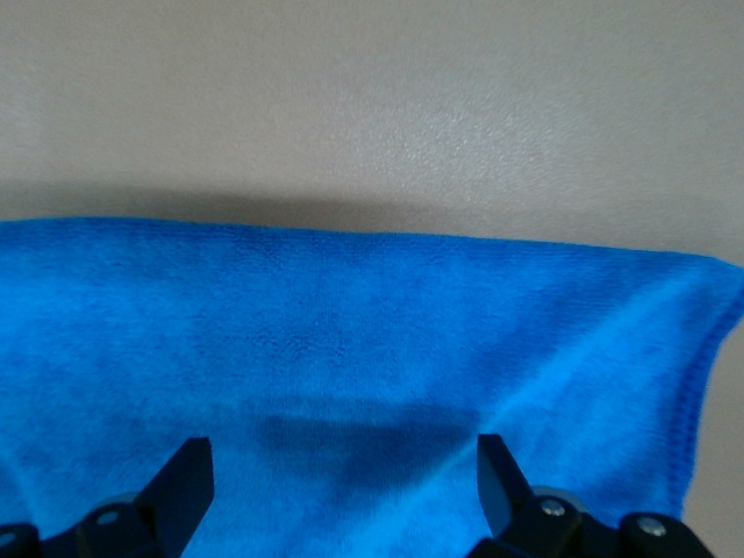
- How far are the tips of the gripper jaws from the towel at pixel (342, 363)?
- roughly 3.1 cm
